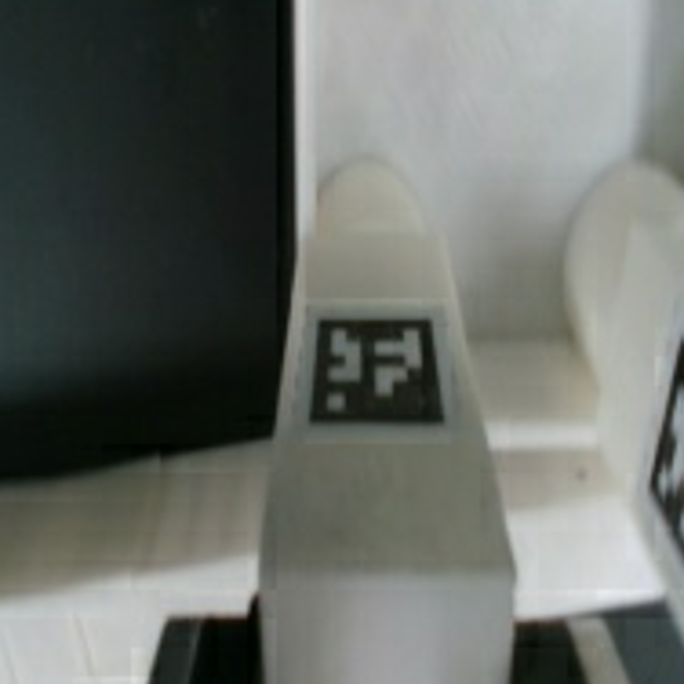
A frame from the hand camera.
**Question:** Depth to the bare black table @ (x=92, y=205), please.
**Answer:** 14.7 cm

**Question:** Which is closer: the spot at pixel (x=634, y=609), the spot at pixel (x=252, y=525)?
**Answer:** the spot at pixel (x=252, y=525)

**Question:** From the viewpoint of this shot, is the spot at pixel (x=136, y=660) under 30 cm away? Answer yes or no.
**Answer:** yes

**Question:** Estimate how far the bare black table @ (x=92, y=205) lies from the spot at pixel (x=223, y=245) in the physical scene.
**Answer:** 3.3 cm

**Question:** The spot at pixel (x=191, y=245) — depth?
**Answer:** 15.0 cm

**Question:** What's the 3D distance the spot at pixel (x=252, y=525) to the spot at pixel (x=653, y=522)?
**Answer:** 9.0 cm

**Question:** Who's farther from the camera here, the spot at pixel (x=613, y=227) or the spot at pixel (x=653, y=522)?
**Answer:** the spot at pixel (x=613, y=227)

